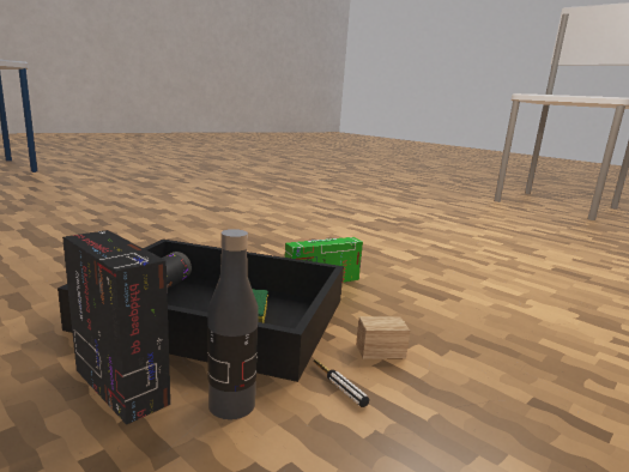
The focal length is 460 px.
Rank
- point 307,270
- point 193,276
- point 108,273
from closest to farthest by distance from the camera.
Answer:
point 108,273 → point 307,270 → point 193,276

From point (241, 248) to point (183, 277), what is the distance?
18.14 inches

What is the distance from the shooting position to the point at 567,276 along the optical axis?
117.8 cm

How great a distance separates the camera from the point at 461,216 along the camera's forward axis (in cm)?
176.8

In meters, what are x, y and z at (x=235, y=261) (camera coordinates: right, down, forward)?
(-0.090, 0.029, 0.521)

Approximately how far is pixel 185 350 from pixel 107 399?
138 mm

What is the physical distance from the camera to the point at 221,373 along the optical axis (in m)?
0.545

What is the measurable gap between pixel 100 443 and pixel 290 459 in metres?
0.214

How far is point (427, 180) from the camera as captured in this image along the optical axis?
2.596 metres

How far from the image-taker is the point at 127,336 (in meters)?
0.512

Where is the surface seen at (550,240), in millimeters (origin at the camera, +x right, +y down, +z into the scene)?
(760, 15, 1512)

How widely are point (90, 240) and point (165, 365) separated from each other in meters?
0.184

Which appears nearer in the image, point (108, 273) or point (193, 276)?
point (108, 273)

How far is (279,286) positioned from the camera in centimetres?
94.1

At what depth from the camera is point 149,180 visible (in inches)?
80.65

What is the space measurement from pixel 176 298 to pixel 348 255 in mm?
372

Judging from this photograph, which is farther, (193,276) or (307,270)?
(193,276)

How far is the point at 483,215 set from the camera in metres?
1.814

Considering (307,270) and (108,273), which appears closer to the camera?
(108,273)

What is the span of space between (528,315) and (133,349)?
0.753 meters

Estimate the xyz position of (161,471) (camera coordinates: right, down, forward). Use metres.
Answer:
(-0.161, 0.247, 0.475)

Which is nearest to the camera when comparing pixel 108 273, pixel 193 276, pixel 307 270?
pixel 108 273

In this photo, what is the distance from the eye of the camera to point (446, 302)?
3.157ft
